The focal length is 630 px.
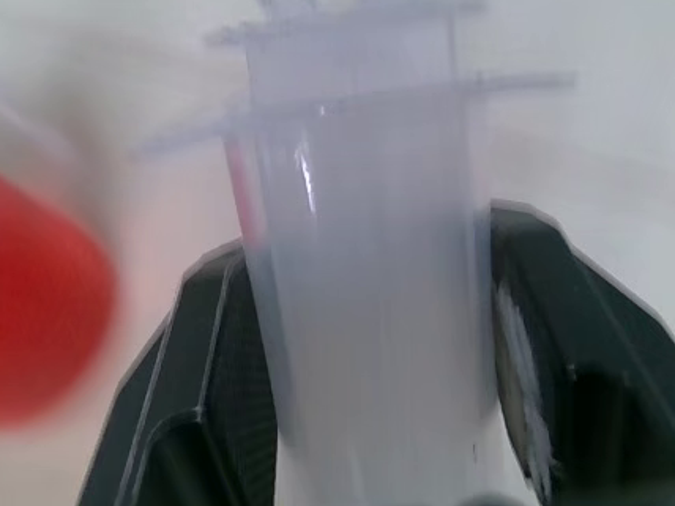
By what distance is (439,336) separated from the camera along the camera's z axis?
8.2cm

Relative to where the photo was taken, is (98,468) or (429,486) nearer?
(98,468)

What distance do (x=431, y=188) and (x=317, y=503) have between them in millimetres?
48

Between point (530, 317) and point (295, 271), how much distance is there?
0.03 m

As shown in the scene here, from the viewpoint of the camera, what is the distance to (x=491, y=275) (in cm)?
8.2

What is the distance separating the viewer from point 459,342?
0.08 meters

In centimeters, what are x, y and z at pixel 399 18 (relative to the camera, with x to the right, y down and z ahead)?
(0.7, -2.8, 7.3)

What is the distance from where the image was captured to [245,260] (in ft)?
0.27

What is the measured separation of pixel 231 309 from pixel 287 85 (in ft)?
0.09

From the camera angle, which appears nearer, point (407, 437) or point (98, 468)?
point (98, 468)

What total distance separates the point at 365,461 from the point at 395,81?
0.168 feet

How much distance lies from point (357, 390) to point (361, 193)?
2.6 cm

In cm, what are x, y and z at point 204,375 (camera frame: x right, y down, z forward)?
(-1.4, 1.3, 6.4)

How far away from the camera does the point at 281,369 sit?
0.08 metres

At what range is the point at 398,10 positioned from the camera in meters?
0.07

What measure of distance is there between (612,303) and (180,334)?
4.7cm

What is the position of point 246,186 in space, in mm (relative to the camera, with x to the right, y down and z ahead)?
(-11, -8, 77)

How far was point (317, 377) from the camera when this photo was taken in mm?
82

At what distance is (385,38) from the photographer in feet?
0.24

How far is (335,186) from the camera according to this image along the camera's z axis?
75 millimetres
